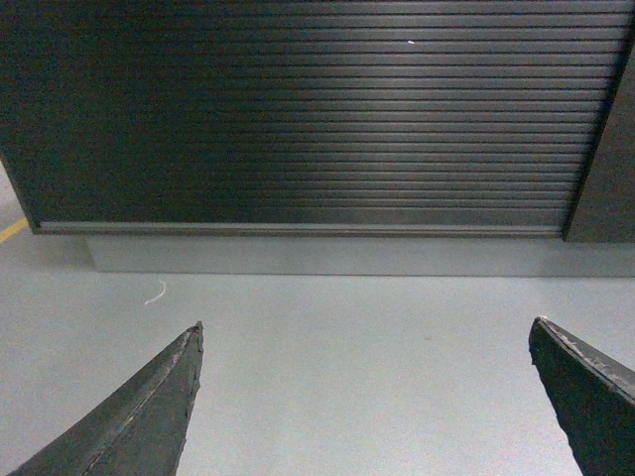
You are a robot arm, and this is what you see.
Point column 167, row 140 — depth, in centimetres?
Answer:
89.7 centimetres from the camera.
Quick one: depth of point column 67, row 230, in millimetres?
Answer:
About 1013 millimetres.
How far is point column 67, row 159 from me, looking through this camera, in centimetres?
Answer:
The depth is 93.4 centimetres.
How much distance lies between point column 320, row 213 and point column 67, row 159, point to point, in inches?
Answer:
The distance is about 24.1 inches.
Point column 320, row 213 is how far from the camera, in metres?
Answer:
Estimated at 0.968 metres.
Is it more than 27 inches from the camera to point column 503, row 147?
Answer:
Yes.
